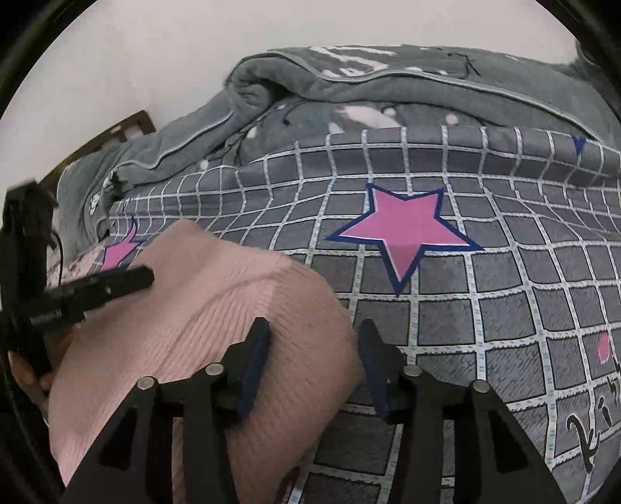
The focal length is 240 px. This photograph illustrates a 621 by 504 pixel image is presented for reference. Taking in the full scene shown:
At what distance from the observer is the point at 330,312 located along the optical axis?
0.117 m

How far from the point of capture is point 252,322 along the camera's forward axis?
0.108m

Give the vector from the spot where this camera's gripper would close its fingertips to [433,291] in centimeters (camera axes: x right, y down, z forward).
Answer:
(7.9, -1.8, 1.9)

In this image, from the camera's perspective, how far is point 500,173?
0.617ft

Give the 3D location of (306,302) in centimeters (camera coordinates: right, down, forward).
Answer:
(-0.5, 1.9, 11.7)

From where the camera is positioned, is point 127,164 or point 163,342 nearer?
point 163,342

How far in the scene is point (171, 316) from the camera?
121 millimetres

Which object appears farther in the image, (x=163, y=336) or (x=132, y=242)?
(x=132, y=242)

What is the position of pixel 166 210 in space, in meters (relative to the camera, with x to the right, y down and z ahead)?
(-0.255, -0.093, 0.346)

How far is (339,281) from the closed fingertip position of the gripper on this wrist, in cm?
5.7

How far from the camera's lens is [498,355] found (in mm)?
99

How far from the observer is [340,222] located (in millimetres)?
214

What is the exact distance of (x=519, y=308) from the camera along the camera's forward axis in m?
0.110

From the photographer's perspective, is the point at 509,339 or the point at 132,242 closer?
the point at 509,339

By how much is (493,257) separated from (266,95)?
35.7cm

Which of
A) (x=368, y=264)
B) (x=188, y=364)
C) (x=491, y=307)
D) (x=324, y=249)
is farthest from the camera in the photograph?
(x=324, y=249)

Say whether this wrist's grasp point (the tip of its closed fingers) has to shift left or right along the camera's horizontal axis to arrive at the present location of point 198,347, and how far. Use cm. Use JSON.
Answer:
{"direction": "left", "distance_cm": 5.9}

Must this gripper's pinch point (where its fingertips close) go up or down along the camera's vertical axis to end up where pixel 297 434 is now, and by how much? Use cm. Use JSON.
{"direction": "down", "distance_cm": 3.2}

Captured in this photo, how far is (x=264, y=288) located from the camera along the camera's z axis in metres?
0.121

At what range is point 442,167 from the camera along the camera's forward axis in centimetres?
21.4

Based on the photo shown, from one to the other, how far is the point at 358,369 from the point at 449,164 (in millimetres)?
222

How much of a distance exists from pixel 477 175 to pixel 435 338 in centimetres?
19.3

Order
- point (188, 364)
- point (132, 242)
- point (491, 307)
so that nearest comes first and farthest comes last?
point (188, 364), point (491, 307), point (132, 242)

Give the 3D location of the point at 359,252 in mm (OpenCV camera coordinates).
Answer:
(35, -9, 189)

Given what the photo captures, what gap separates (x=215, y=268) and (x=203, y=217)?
0.219 m

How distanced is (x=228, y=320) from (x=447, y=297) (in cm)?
13.4

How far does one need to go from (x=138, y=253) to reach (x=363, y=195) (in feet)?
1.118
